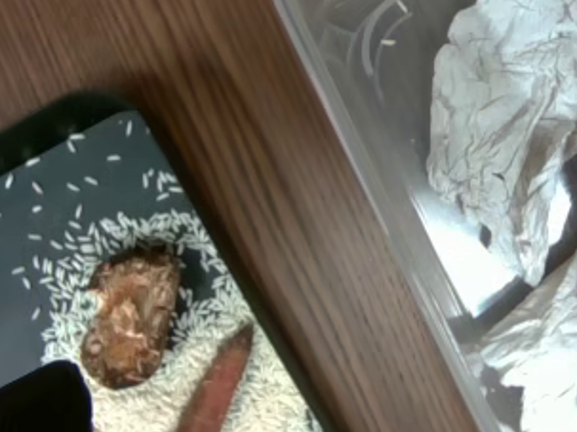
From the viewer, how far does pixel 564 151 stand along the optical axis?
261 millimetres

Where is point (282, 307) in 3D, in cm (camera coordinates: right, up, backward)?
(-0.2, -4.5, -31.6)

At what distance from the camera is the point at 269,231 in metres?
0.31

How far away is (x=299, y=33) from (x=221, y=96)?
117mm

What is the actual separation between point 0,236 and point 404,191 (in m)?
0.20

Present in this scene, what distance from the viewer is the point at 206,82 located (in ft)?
0.98

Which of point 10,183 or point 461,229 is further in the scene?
point 10,183

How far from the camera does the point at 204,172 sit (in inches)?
12.12

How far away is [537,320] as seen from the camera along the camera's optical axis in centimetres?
27.1

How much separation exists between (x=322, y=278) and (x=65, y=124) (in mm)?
140

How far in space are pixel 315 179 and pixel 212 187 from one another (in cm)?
5.0

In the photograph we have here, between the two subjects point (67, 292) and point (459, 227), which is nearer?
point (459, 227)

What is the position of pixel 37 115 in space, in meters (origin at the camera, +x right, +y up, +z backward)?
(-0.103, 0.043, -0.275)

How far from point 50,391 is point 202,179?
220 mm

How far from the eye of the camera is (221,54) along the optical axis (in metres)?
0.30

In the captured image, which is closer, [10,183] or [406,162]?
[406,162]

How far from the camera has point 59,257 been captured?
12.62 inches

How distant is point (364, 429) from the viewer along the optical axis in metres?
0.32

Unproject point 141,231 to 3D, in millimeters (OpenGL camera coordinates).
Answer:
(-69, -7, -313)

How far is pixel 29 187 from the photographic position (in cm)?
31.5

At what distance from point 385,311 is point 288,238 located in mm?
61
